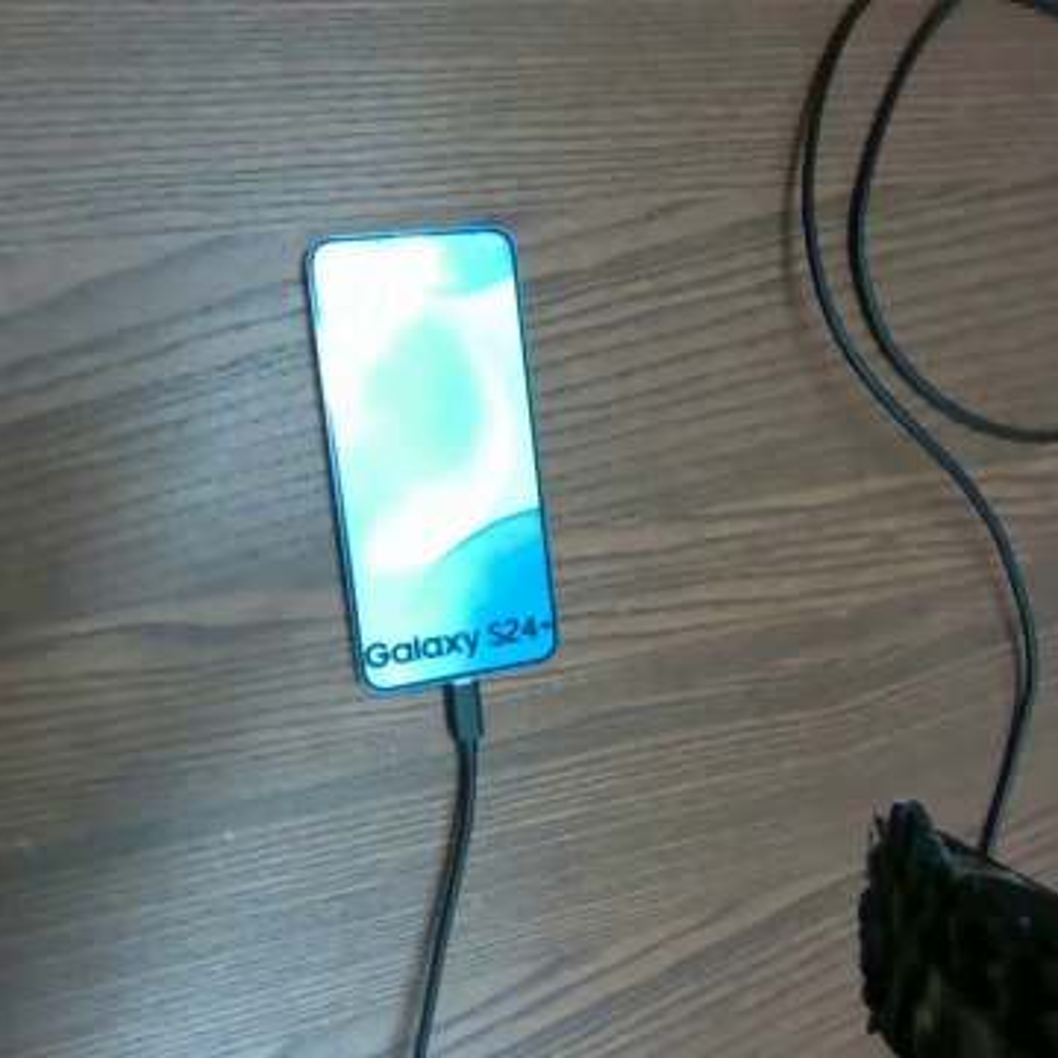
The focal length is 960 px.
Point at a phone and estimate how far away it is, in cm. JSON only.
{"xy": [418, 324], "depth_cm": 33.2}
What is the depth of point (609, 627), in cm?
36.9
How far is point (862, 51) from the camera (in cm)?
38.7
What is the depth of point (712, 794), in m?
0.39
